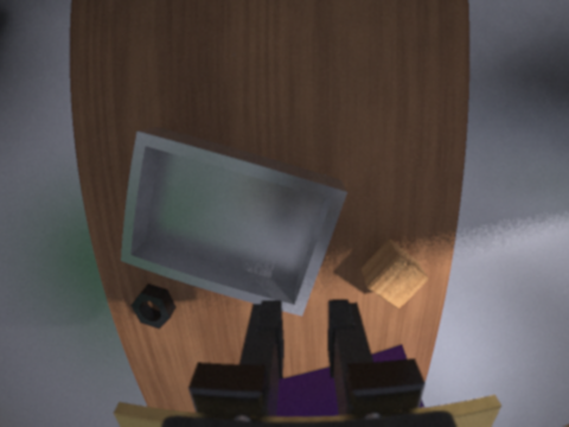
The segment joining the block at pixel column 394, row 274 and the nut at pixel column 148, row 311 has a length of 16.5 centimeters.
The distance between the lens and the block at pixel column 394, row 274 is 18.0 centimeters.
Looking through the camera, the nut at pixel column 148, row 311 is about 22.3 centimeters away.
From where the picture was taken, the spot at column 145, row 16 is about 16.6 centimeters away.
